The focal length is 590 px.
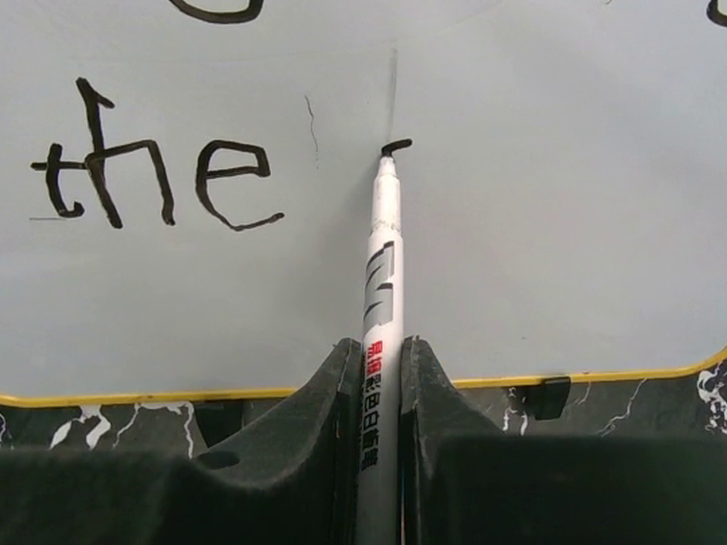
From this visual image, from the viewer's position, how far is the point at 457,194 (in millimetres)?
191

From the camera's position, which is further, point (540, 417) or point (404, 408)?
point (540, 417)

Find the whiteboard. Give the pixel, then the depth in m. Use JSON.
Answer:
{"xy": [582, 156], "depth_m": 0.180}

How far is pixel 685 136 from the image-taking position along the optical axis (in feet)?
0.57

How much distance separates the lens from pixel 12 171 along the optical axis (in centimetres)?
18.3

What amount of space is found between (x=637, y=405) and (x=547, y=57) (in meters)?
0.22

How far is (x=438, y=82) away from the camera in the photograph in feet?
0.53

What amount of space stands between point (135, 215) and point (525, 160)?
0.416 feet

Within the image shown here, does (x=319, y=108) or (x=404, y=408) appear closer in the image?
(x=404, y=408)

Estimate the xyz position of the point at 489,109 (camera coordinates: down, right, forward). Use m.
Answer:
(-0.047, 0.037, 0.168)

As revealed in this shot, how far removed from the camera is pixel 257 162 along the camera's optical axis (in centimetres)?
18.1

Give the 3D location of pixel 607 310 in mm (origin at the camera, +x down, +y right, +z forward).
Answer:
(16, 101, 233)

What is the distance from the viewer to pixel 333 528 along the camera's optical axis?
3.32 inches

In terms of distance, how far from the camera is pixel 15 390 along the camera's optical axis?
0.857ft

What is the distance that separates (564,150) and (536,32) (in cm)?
4.1

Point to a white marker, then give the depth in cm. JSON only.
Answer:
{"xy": [384, 263], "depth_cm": 15.3}

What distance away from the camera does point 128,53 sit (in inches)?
6.15

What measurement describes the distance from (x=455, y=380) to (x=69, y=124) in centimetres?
18.2
